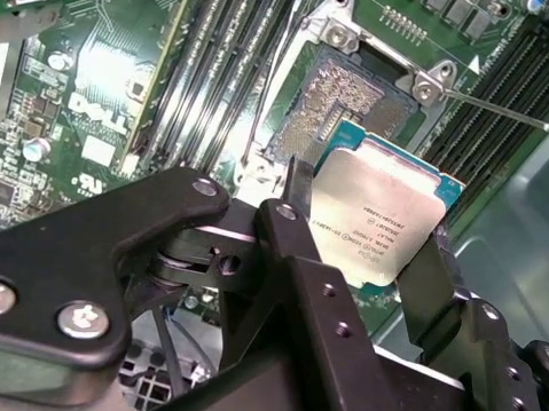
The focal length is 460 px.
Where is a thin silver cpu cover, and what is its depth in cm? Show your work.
Position in the image: (378, 198)
Edge pixels: (314, 182), (423, 243)
Size in the image = sqrt((423 - 314)^2 + (243 - 182)^2) = 125 px
Actual size ≈ 4.1 cm
Depth = focal length * actual size / size in the image = 460 * 4.1 / 125 = 15.1 cm
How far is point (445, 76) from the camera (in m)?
0.206
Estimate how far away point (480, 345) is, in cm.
10.2
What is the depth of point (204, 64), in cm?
19.6
